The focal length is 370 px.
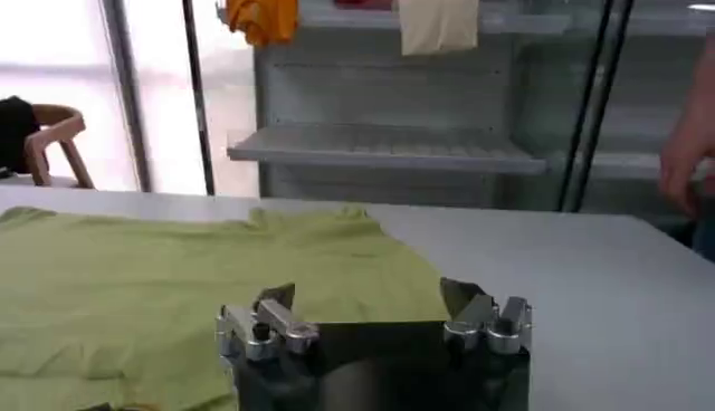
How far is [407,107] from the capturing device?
1346mm

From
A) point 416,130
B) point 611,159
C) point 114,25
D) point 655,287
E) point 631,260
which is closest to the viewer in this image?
point 655,287

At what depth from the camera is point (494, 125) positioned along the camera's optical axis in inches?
53.10

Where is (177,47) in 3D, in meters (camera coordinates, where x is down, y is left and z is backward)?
(-0.698, 0.783, -1.553)

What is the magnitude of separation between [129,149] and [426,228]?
1793 millimetres

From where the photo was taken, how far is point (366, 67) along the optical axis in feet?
4.27

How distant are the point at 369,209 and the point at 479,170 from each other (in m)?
0.61

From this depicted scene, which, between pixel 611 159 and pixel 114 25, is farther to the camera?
pixel 114 25

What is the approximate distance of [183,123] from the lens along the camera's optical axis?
5.494ft

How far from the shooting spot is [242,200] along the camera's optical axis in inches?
21.03

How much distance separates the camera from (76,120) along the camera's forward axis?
1.41 m

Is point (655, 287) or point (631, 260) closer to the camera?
point (655, 287)

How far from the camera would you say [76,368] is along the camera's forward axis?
243 millimetres

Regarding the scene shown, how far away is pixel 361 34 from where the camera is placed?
1260 mm

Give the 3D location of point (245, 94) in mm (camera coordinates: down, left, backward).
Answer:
(-507, 501, -1582)

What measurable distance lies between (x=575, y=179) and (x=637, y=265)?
61.7 centimetres

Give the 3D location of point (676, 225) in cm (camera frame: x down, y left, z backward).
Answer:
(4.5, -115.5, -134.4)

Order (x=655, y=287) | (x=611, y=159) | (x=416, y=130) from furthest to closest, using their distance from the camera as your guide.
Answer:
(x=416, y=130) → (x=611, y=159) → (x=655, y=287)

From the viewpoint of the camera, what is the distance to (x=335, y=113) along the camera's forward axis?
1.37 metres

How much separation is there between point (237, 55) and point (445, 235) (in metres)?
1.42

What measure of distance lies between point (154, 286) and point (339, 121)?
1130 millimetres

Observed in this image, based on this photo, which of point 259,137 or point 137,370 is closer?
point 137,370

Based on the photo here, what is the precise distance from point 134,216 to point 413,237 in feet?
1.17
